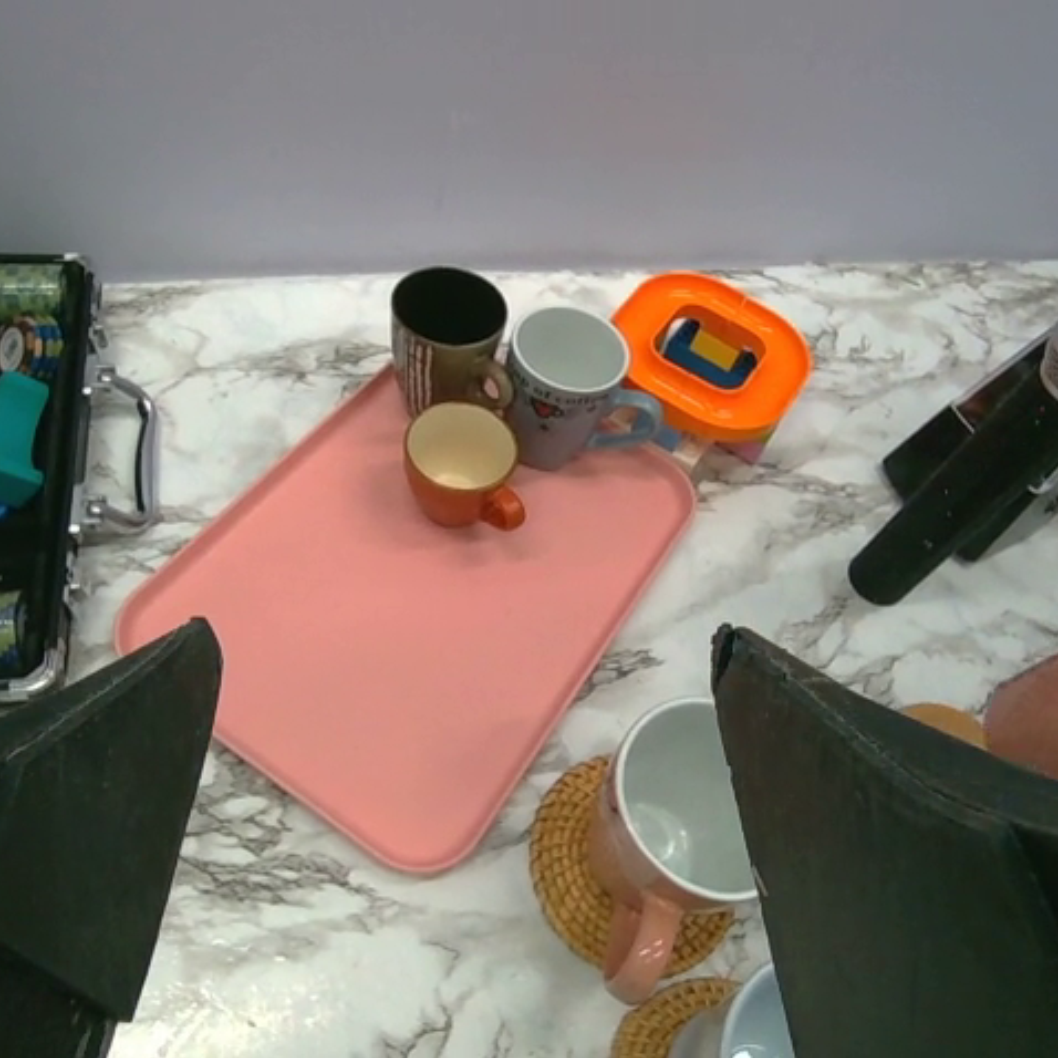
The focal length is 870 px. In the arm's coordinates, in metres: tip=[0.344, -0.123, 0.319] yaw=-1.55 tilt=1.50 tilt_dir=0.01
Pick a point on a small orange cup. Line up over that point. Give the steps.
Small orange cup: pixel (459, 448)
Spot straight below the gripper: (380, 968)
Error right in the image: about 0.020 m
Error up in the image: about 0.256 m
Image right, in the arm's axes = (cos(yaw), sin(yaw)) = (cos(-1.55), sin(-1.55)) = (0.021, -1.000)
Image up, in the arm's axes = (-sin(yaw), cos(yaw)) = (1.000, 0.021)
Move = error right * image right + error up * image up = 0.020 * (0.021, -1.000) + 0.256 * (1.000, 0.021) = (0.256, -0.015) m
Goal = tip + move = (0.344, -0.123) + (0.256, -0.015) = (0.600, -0.138) m
Length of the move = sqrt(0.256^2 + (-0.015)^2) = 0.256 m
Lined up already (within 0.02 m)? 0.256 >= 0.02, so no
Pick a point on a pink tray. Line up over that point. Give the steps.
Pink tray: pixel (410, 658)
Spot straight below the gripper: (380, 968)
Error right in the image: about 0.004 m
Error up in the image: about 0.152 m
Image right, in the arm's axes = (cos(yaw), sin(yaw)) = (cos(-1.55), sin(-1.55)) = (0.021, -1.000)
Image up, in the arm's axes = (-sin(yaw), cos(yaw)) = (1.000, 0.021)
Move = error right * image right + error up * image up = 0.004 * (0.021, -1.000) + 0.152 * (1.000, 0.021) = (0.152, -0.001) m
Goal = tip + move = (0.344, -0.123) + (0.152, -0.001) = (0.496, -0.124) m
Length of the move = sqrt(0.152^2 + (-0.001)^2) = 0.152 m
Lined up already (within 0.02 m)? 0.152 >= 0.02, so no
